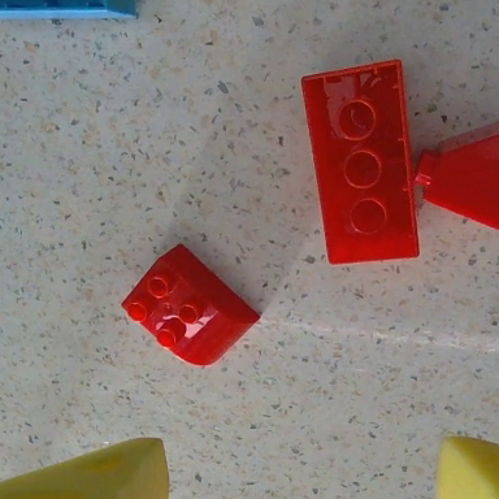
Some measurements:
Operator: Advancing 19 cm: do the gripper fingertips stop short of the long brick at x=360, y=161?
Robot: nope
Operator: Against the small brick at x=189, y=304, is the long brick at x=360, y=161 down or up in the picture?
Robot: up
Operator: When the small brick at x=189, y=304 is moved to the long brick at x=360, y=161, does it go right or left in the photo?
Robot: right
